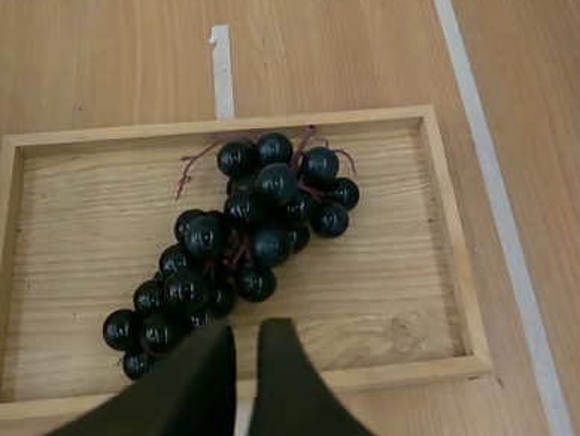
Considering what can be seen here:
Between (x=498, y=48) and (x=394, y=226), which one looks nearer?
(x=394, y=226)

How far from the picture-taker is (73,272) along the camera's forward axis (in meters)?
0.332

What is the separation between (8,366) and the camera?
314 millimetres

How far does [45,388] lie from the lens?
31.0cm

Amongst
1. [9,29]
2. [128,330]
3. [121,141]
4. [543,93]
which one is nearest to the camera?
[128,330]

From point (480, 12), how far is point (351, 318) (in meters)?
0.245

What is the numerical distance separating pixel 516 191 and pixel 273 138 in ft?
0.518

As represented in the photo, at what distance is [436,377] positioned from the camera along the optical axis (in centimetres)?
29.6

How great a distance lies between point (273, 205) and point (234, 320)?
0.073 meters

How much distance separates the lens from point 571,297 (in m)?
0.330

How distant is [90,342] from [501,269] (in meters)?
0.235

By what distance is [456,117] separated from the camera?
1.229 feet

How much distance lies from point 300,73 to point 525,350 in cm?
22.3

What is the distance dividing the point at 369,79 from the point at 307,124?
68 millimetres

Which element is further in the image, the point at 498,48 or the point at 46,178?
the point at 498,48

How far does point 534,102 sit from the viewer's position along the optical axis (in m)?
0.378

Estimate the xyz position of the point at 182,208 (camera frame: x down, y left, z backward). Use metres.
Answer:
(-0.006, 0.063, -0.345)

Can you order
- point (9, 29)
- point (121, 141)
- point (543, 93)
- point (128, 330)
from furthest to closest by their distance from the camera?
1. point (9, 29)
2. point (543, 93)
3. point (121, 141)
4. point (128, 330)

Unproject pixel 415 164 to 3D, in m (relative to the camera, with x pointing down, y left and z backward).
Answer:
(-0.033, -0.077, -0.353)

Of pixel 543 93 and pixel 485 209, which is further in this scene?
pixel 543 93

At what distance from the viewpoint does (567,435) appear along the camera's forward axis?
0.303 metres

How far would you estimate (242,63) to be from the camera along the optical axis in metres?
0.393

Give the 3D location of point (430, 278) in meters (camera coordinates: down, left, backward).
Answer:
(0.034, -0.080, -0.327)
